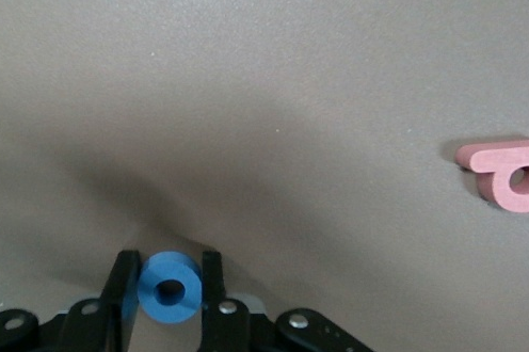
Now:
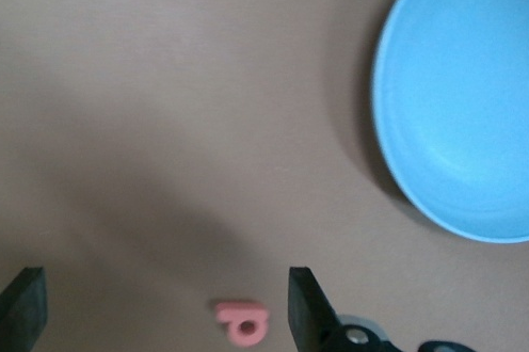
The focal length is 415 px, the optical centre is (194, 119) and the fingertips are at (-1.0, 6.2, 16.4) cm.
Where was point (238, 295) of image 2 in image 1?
[497, 132]
